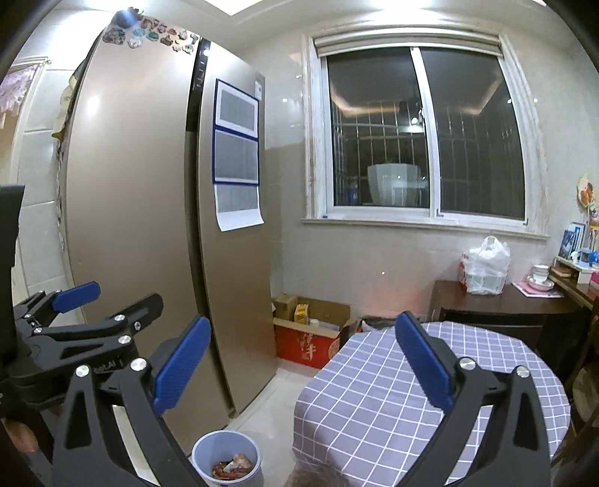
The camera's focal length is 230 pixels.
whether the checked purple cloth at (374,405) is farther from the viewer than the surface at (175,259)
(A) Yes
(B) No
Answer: B
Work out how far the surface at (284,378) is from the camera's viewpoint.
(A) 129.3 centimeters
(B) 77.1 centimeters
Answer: A
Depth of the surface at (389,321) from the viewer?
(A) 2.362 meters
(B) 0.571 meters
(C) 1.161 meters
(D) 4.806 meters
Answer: C
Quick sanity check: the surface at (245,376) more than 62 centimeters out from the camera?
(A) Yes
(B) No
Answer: A
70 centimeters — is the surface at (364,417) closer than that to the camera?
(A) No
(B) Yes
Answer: B
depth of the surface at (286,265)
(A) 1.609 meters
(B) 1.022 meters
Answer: A
